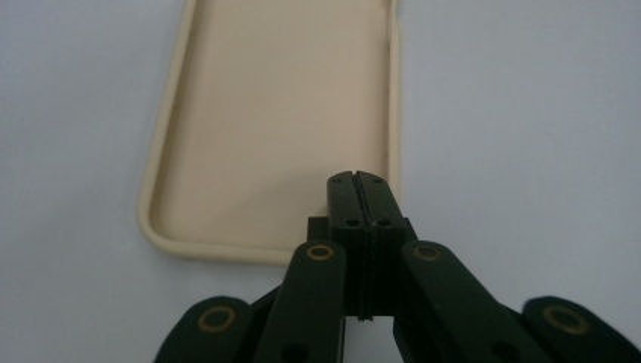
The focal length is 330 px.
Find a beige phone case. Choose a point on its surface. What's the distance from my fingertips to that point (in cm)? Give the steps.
Where the fingertips would meet: at (348, 203), depth: about 11.4 cm
Beige phone case: at (278, 112), depth: about 12.1 cm
Ahead = object depth - fingertip depth = 12.1 - 11.4 = 0.7 cm
Right of the fingertips: about -2.5 cm
Down from the fingertips: about -3.3 cm
Straight-line distance = sqrt(ahead^2 + right^2 + down^2) = sqrt(0.7^2 + (-2.5)^2 + (-3.3)^2) = 4.2 cm
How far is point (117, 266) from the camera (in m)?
0.099
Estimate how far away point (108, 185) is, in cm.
10.5
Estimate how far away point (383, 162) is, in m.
0.121
